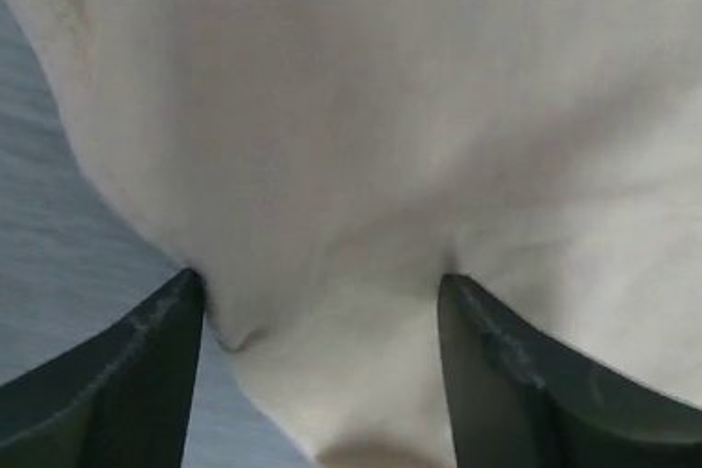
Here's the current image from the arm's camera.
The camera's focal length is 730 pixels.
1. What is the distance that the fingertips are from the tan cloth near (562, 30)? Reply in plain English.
Estimated at 6.9 cm.
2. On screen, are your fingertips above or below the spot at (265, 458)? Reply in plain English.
In the picture, the fingertips are above the spot at (265, 458).
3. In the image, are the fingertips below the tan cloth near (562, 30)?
Yes.
